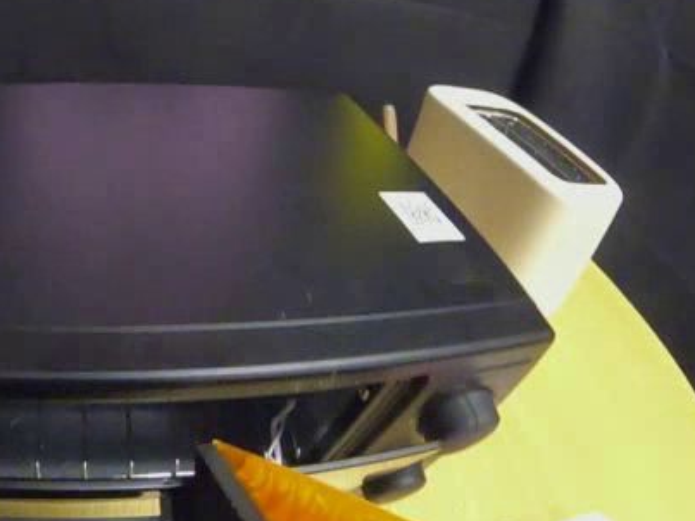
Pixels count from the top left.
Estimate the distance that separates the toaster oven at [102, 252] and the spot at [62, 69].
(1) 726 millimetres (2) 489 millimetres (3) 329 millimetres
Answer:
(2) 489 millimetres
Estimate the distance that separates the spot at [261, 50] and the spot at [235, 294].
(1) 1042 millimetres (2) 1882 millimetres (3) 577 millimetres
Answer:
(3) 577 millimetres
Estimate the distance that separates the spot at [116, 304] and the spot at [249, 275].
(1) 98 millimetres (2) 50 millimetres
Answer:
(2) 50 millimetres
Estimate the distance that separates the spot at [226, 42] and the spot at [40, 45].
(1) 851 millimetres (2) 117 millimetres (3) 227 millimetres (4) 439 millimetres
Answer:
(3) 227 millimetres
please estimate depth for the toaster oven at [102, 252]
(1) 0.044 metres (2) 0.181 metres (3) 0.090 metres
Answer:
(2) 0.181 metres
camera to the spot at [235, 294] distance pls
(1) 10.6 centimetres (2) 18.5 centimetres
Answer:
(2) 18.5 centimetres
